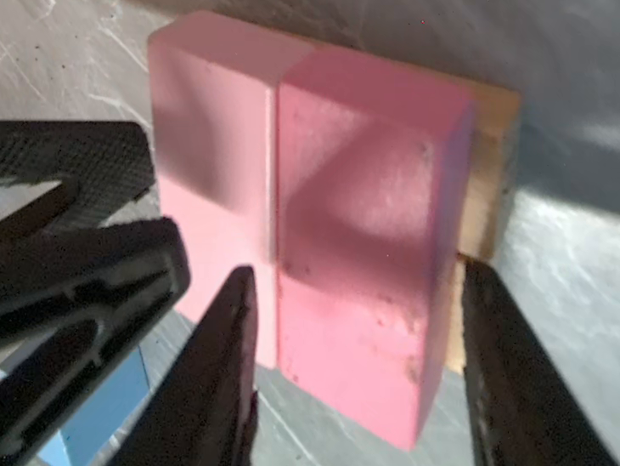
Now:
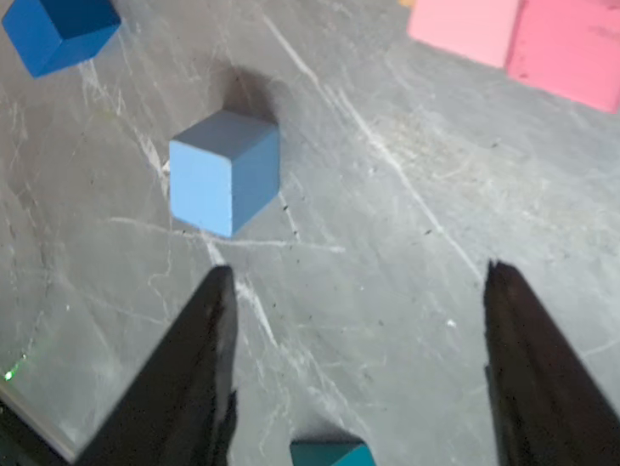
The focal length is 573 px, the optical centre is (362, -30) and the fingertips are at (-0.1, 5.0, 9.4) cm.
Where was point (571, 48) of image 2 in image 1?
[345, 360]
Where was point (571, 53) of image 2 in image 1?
[346, 368]
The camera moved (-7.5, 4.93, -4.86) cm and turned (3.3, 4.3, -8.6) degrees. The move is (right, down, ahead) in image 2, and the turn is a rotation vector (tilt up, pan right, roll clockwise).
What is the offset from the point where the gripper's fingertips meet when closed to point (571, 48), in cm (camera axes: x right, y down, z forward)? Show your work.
Same point in image 1: (345, 360)
Lens distortion: small
With the camera's turn undone = (345, 360) rotated by (-3.3, -4.3, 8.6) degrees = (236, 403)
Parallax in y = 403 − 48 = 355 px
Pixels from centre = 403 − (-30) = 433 px
Depth = (focal length × move down − pixels from centre × move ahead) ÷ parallax = (573 × 4.93 − 433 × (-4.86)) ÷ 355 = (2824.89 − (-2104.38)) ÷ 355 = 4929.27 ÷ 355 = 13.9 cm
Right of the camera = (x − centre x) × depth ÷ focal length = (571 − 362) × 13.9 ÷ 573 = 5.1 cm
Down from the camera = (y − centre y) × depth ÷ focal length = (48 − (-30)) × 13.9 ÷ 573 = 1.9 cm
Offset = (right, down, depth) − fingertips = (5.1, 1.9, 13.9) − (-0.1, 5.0, 9.4) = (5.2, -3.1, 4.5) cm
Would closing now pinch that exact spot? no
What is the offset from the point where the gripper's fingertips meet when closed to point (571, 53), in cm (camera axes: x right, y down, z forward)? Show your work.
Same point in image 1: (346, 368)
Lens distortion: small
With the camera's turn undone = (346, 368) rotated by (-3.3, -4.3, 8.6) degrees = (236, 412)
Parallax in y = 412 − 53 = 359 px
Pixels from centre = 412 − (-30) = 442 px
Depth = (focal length × move down − pixels from centre × move ahead) ÷ parallax = (573 × 4.93 − 442 × (-4.86)) ÷ 359 = (2824.89 − (-2148.12)) ÷ 359 = 4973.01 ÷ 359 = 13.9 cm
Right of the camera = (x − centre x) × depth ÷ focal length = (571 − 362) × 13.9 ÷ 573 = 5.1 cm
Down from the camera = (y − centre y) × depth ÷ focal length = (53 − (-30)) × 13.9 ÷ 573 = 2.0 cm
Offset = (right, down, depth) − fingertips = (5.1, 2.0, 13.9) − (-0.1, 5.0, 9.4) = (5.2, -3.0, 4.5) cm
Would closing now pinch that exact spot? no
